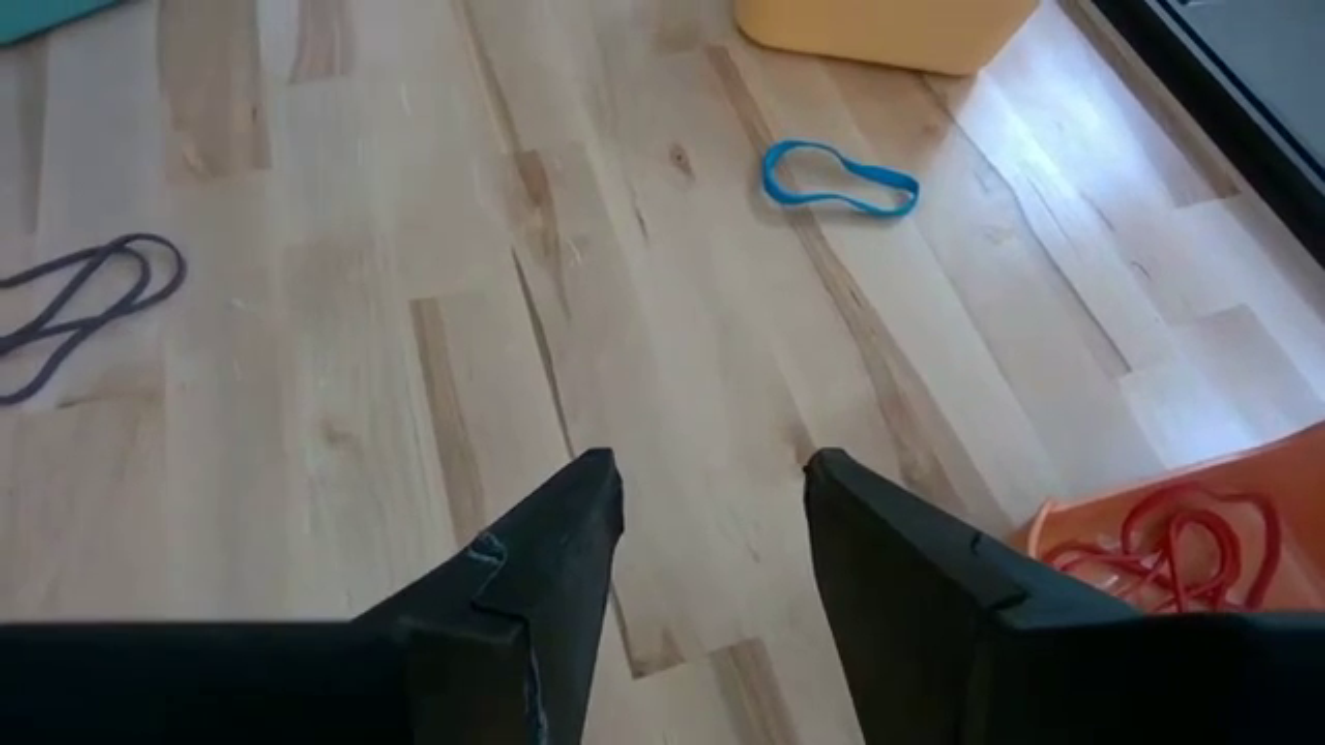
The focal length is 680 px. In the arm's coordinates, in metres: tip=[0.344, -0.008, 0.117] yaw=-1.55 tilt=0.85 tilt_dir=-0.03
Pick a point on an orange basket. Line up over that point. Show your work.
Orange basket: at (1222, 497)
Where the gripper would land: (672, 603)
Offset right in the picture ≈ 0.188 m
Offset up in the picture ≈ 0.032 m
Picture right, in the arm's axes = (cos(yaw), sin(yaw)) = (cos(-1.55), sin(-1.55)) = (0.021, -1.000)
Picture up, in the arm's axes = (-sin(yaw), cos(yaw)) = (1.000, 0.021)
Move = offset right · picture right + offset up · picture up = 0.188 · (0.021, -1.000) + 0.032 · (1.000, 0.021) = (0.036, -0.187) m
Goal = tip + move = (0.344, -0.008) + (0.036, -0.187) = (0.380, -0.195) m
Length of the move = √(0.036² + (-0.187)²) = 0.190 m
Lined up before the move (within 0.02 m)? 0.190 ≥ 0.02, so no
